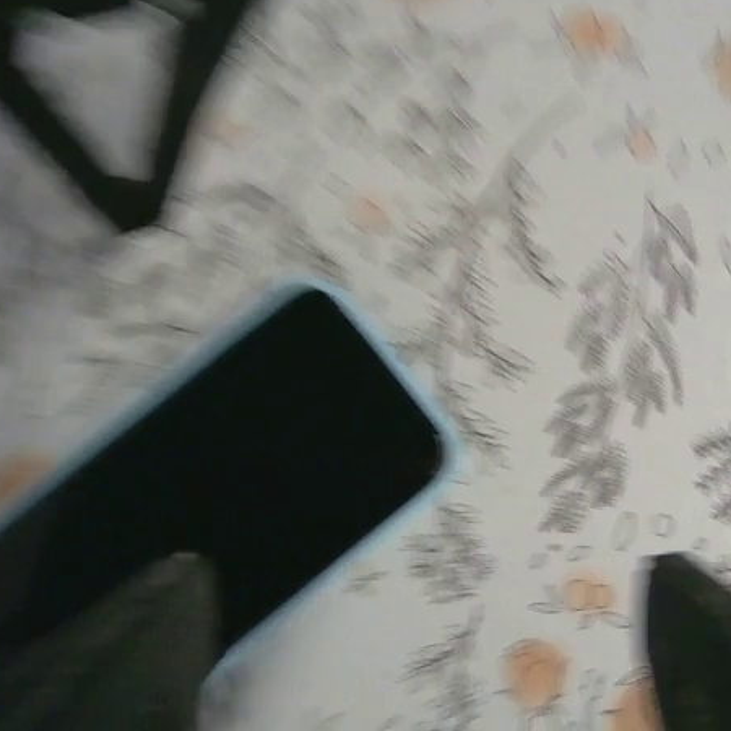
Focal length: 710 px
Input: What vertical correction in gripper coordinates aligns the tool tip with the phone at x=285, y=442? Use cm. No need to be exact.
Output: 4 cm down.
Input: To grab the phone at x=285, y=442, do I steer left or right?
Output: Left.
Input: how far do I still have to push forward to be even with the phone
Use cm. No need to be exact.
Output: 10 cm.
